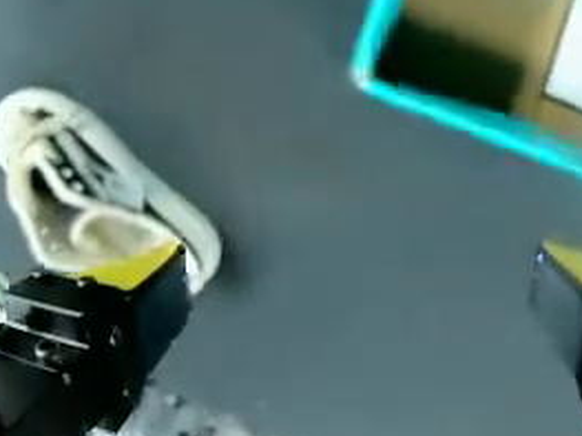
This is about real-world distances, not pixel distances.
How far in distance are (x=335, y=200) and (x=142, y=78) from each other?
0.665 feet

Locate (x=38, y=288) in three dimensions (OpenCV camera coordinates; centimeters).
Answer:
(-4.9, 1.7, 8.3)

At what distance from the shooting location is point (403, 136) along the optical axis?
36.8cm

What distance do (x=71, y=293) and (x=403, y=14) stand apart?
0.34 meters

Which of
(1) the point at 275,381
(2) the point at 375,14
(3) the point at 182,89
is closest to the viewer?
(2) the point at 375,14

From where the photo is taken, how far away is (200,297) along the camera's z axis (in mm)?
447

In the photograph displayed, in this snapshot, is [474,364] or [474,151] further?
[474,364]

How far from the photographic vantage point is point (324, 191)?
0.39 m

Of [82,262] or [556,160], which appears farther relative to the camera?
[82,262]

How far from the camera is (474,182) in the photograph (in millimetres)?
368

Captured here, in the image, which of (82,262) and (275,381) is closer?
(82,262)

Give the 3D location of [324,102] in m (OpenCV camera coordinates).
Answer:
(0.027, -0.093, 0.373)

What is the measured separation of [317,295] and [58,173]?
0.24 meters

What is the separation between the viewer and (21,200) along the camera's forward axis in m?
0.36

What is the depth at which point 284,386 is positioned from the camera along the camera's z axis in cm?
45.8

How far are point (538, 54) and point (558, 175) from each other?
10.6cm

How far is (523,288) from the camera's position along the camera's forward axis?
38.5 cm

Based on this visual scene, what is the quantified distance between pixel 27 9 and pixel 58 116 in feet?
0.47

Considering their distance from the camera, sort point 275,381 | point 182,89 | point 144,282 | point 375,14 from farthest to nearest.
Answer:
point 275,381
point 182,89
point 375,14
point 144,282

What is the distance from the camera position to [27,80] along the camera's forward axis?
0.43 m

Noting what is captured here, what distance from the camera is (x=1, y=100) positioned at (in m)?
0.44

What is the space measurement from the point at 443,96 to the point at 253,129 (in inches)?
6.29

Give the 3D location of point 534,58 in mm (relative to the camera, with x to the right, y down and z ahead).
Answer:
(198, -123, 329)
